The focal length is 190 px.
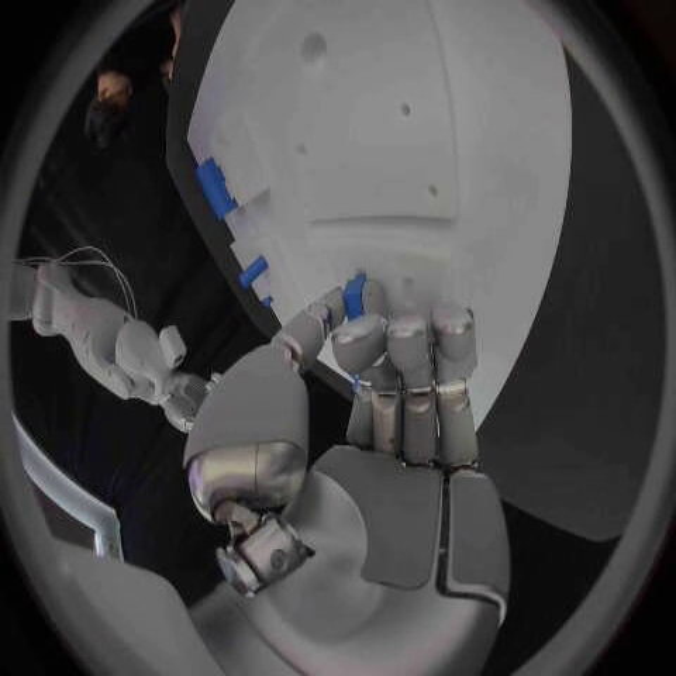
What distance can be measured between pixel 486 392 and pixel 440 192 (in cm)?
12.5

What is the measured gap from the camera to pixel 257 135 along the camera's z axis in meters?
0.118

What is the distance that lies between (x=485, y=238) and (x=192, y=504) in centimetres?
117.7

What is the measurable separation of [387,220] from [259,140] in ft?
0.409

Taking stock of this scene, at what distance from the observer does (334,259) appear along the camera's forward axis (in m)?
0.147

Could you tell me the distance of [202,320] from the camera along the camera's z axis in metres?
0.983

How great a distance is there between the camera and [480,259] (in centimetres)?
8.1

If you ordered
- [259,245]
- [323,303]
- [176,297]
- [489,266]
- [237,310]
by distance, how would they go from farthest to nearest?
[237,310], [176,297], [259,245], [323,303], [489,266]

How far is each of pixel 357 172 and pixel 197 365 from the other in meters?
1.424

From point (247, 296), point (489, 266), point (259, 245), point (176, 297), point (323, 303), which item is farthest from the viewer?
point (176, 297)

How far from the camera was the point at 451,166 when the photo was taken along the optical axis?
0.062m

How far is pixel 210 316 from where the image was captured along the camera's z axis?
40.20 inches

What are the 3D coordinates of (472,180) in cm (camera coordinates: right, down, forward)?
(5.9, -5.6, 6.3)

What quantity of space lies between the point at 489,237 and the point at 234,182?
8.42 inches

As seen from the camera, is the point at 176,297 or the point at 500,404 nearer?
the point at 500,404

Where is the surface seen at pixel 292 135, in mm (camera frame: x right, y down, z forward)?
(-33, -107, 98)

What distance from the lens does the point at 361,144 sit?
0.259 ft

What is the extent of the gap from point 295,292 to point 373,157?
17.4cm

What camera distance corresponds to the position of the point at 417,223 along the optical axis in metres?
0.094

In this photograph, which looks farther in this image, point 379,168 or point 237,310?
point 237,310

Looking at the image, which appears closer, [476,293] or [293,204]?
[476,293]

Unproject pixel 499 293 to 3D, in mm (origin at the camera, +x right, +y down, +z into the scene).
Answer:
(86, -19, 82)

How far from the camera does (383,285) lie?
12.8 cm
